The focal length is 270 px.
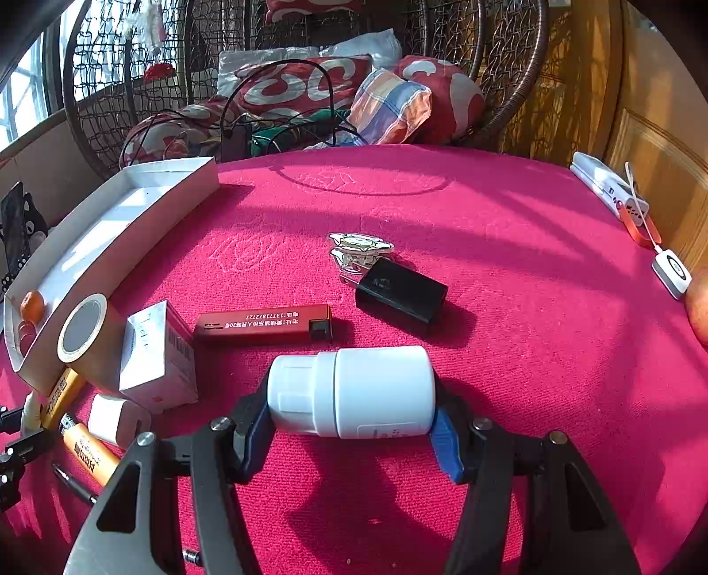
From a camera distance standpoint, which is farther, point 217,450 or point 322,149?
point 322,149

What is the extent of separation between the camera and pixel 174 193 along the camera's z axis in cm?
21.2

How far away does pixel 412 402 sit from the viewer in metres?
0.09

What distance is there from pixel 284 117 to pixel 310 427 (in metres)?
0.72

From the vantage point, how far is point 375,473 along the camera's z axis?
9.6 cm

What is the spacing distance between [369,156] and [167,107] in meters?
0.67

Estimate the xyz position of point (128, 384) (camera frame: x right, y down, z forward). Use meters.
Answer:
(-0.104, 0.040, 0.090)

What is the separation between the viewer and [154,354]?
0.10m

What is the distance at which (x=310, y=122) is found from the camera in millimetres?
466

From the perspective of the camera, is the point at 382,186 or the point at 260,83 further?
the point at 260,83

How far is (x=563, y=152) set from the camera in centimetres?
34.6

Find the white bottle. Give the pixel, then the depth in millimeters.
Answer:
(352, 391), 87 millimeters

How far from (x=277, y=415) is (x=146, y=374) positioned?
0.218 feet

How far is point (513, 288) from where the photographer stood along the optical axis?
156 mm

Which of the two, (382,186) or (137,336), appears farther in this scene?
(382,186)

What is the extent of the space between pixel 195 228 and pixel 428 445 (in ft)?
0.82

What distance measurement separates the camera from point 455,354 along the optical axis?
0.428 ft

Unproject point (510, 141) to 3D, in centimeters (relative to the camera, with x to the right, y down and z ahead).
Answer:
(40.9, -40.4, 52.9)
